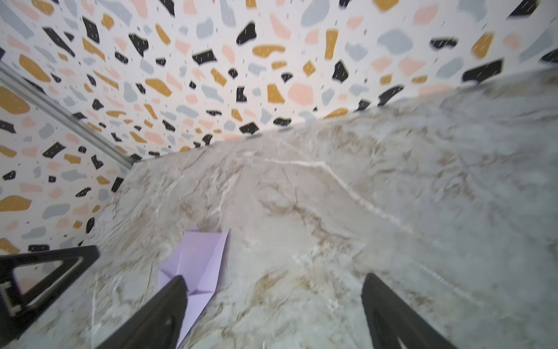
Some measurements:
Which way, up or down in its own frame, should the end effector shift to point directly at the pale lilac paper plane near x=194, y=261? down
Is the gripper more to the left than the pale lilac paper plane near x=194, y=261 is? no
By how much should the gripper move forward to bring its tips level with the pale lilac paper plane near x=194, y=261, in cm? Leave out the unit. 20.7
